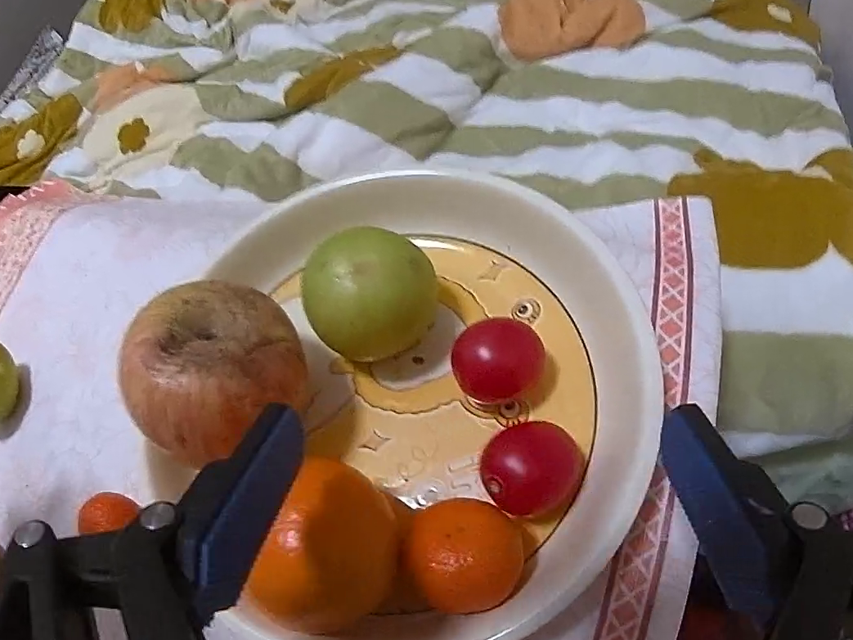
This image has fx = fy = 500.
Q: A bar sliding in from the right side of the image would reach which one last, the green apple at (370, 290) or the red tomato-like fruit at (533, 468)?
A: the green apple
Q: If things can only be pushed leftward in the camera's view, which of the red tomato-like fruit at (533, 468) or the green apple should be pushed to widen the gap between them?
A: the green apple
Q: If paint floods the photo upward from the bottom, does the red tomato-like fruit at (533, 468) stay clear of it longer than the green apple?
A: no
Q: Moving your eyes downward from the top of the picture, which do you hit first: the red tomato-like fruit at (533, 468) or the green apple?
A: the green apple
